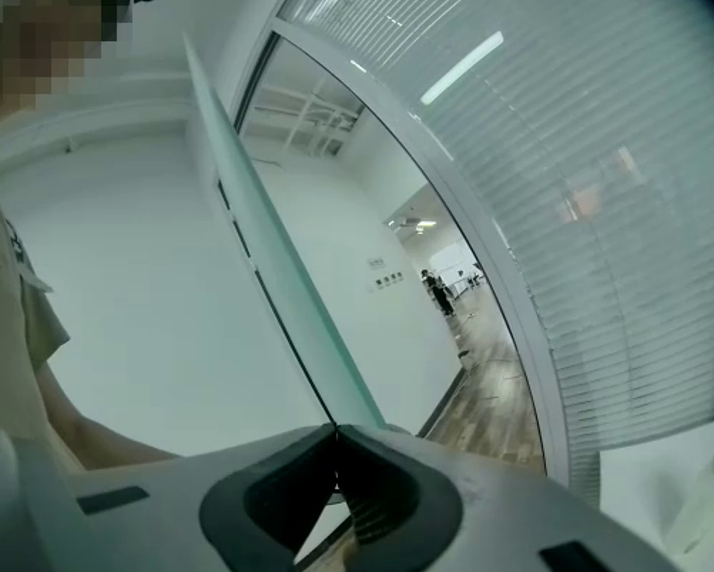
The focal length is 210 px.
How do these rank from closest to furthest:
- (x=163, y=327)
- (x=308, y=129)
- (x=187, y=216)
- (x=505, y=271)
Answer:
(x=505, y=271) → (x=163, y=327) → (x=187, y=216) → (x=308, y=129)

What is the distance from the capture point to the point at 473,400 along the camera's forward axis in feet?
5.92

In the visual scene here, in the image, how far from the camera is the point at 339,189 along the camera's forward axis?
237.7 cm

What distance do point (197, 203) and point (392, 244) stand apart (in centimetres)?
199.2

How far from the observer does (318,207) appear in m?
1.99

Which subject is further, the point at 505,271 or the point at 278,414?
the point at 278,414

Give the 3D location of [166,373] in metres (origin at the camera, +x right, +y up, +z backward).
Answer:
(-0.909, -0.391, -0.742)

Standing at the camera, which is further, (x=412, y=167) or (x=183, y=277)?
(x=412, y=167)

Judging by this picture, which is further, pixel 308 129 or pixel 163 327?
pixel 308 129

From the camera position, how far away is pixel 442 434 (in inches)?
60.36

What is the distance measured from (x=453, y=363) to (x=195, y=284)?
2.64m

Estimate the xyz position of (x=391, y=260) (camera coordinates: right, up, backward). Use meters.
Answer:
(0.376, 0.284, -2.375)

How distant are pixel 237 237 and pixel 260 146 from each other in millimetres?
1468

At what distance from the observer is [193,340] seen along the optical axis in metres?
0.89

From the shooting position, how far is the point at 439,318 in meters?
2.54

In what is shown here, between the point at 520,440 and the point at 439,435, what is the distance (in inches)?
27.24

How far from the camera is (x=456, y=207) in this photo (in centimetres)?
38.6

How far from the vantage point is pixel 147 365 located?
2.288 ft

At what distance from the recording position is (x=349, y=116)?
219.5 centimetres

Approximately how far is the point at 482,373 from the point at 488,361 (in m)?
0.26

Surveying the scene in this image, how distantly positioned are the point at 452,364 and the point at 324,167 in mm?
2749

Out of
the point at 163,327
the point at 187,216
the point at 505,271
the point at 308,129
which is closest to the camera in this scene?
the point at 505,271

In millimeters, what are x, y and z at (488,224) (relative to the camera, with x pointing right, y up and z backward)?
(234, 113, -358)
